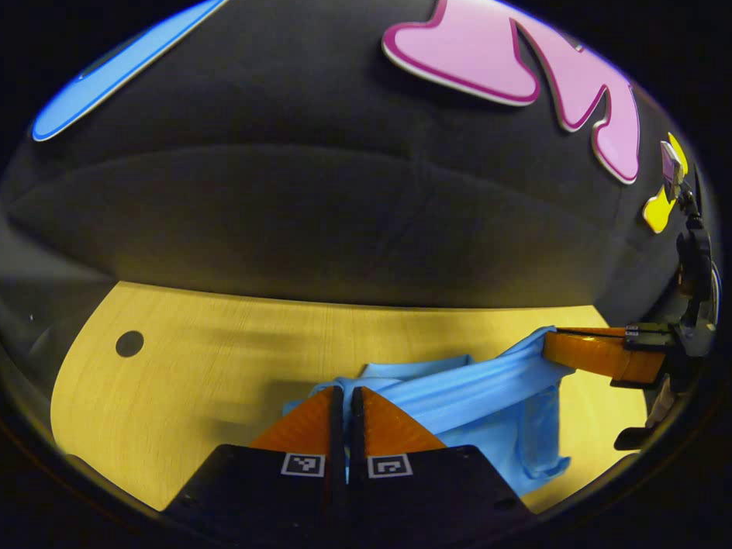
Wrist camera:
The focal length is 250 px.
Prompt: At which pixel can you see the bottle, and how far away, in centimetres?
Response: Not found

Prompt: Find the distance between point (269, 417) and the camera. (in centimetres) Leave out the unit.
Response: 20.2

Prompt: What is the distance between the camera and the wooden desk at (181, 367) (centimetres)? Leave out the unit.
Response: 21.9

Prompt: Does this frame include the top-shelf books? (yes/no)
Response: No

